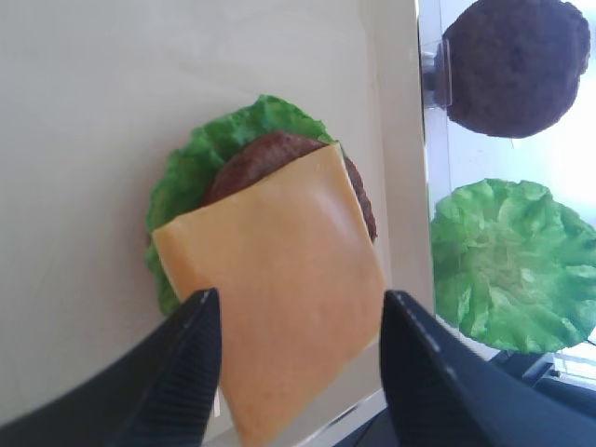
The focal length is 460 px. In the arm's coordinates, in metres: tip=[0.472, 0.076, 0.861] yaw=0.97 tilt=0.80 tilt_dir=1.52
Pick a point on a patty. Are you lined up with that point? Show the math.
Patty: pixel (274, 149)
Spot straight below the gripper: (233, 292)
Gap right in the image ≈ 0.024 m
Gap up in the image ≈ 0.049 m
Image right, in the arm's axes = (cos(yaw), sin(yaw)) = (cos(0.97), sin(0.97)) = (0.565, 0.825)
Image up, in the arm's axes = (-sin(yaw), cos(yaw)) = (-0.825, 0.565)
Move = gap right × image right + gap up × image up = 0.024 × (0.565, 0.825) + 0.049 × (-0.825, 0.565) = (-0.027, 0.047) m
Target = tip + move = (0.472, 0.076) + (-0.027, 0.047) = (0.445, 0.123) m
Length of the move = √((-0.027)² + 0.047²) = 0.054 m
Lined up (within 0.02 m)? 0.054 ≥ 0.02, so no
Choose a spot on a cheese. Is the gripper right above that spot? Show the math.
Cheese: pixel (284, 247)
Spot straight below the gripper: (233, 292)
Gap right in the image ≈ 0.021 m
Gap up in the image ≈ 0.013 m
Image right, in the arm's axes = (cos(yaw), sin(yaw)) = (cos(0.97), sin(0.97)) = (0.565, 0.825)
Image up, in the arm's axes = (-sin(yaw), cos(yaw)) = (-0.825, 0.565)
Move = gap right × image right + gap up × image up = 0.021 × (0.565, 0.825) + 0.013 × (-0.825, 0.565) = (0.001, 0.025) m
Target = tip + move = (0.472, 0.076) + (0.001, 0.025) = (0.473, 0.101) m
Length of the move = √(0.001² + 0.025²) = 0.025 m
Lined up (within 0.02 m)? 0.025 ≥ 0.02, so no
